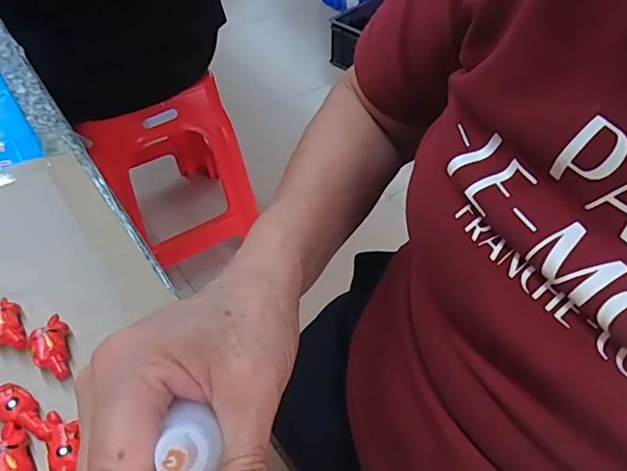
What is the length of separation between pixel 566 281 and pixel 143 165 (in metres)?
1.312

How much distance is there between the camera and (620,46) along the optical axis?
0.569ft

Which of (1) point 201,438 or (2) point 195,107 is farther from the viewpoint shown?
(2) point 195,107

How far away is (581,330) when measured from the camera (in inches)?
7.59

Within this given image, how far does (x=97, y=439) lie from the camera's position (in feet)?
0.503

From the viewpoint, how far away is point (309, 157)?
0.325 m

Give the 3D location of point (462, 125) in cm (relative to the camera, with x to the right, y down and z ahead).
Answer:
(7.0, -5.2, 23.5)

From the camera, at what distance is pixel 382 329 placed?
1.086 feet

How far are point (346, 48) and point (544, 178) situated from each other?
1831 mm

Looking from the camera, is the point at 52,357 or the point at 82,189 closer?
the point at 52,357

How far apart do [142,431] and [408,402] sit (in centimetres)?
18.8

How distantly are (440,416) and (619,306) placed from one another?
0.131 meters

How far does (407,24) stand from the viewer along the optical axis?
0.294 metres

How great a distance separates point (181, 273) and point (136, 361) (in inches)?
42.54

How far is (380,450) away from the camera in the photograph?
32.3 cm

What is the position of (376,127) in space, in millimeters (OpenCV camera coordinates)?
(44, -76, 354)

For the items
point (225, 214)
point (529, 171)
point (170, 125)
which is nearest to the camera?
point (529, 171)

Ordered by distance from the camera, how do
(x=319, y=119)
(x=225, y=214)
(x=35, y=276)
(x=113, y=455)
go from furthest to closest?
(x=225, y=214) > (x=319, y=119) > (x=35, y=276) > (x=113, y=455)

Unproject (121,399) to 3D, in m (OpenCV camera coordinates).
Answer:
(-0.059, 0.051, 0.158)

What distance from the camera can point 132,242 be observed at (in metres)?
0.354

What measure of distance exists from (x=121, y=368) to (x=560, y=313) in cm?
16.4

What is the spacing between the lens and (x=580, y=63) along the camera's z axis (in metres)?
0.184
